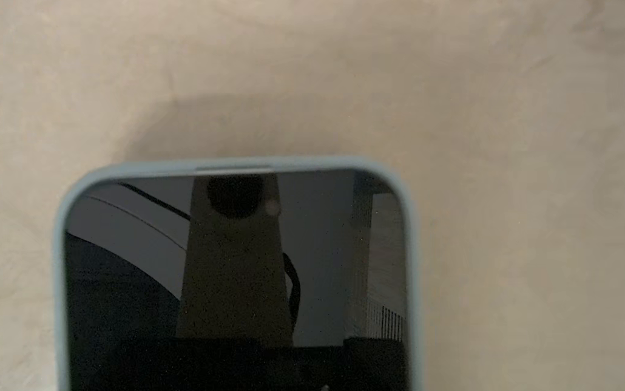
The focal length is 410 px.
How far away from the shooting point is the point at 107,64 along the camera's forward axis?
0.311 ft

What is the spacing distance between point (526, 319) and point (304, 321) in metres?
0.066

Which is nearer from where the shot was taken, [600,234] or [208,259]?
[208,259]

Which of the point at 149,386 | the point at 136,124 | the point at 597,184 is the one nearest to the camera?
the point at 149,386

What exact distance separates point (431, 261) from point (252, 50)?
0.068m

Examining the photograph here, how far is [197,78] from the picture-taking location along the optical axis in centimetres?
9.9

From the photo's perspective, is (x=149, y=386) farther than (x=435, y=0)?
No

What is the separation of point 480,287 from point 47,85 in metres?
0.120

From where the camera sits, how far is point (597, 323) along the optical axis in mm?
120

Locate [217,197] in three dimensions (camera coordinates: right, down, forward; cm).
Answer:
(-2.1, 0.0, 8.7)

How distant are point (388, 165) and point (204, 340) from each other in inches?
2.37

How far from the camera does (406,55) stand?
0.353 ft

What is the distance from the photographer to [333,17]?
0.104m

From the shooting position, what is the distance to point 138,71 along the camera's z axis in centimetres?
9.6

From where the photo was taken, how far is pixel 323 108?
10.5 cm

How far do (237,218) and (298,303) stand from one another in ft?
0.069

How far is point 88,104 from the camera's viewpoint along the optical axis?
9.4 cm

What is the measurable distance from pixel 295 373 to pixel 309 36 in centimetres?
7.3

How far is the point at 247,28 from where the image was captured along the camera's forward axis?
0.100 m

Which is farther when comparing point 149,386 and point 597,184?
point 597,184

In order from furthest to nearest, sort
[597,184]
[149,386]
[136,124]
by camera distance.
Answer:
[597,184] → [136,124] → [149,386]

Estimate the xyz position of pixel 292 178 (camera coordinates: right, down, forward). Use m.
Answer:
(-0.005, -0.003, 0.089)

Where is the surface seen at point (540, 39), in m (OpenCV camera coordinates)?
(0.056, -0.036, 0.113)
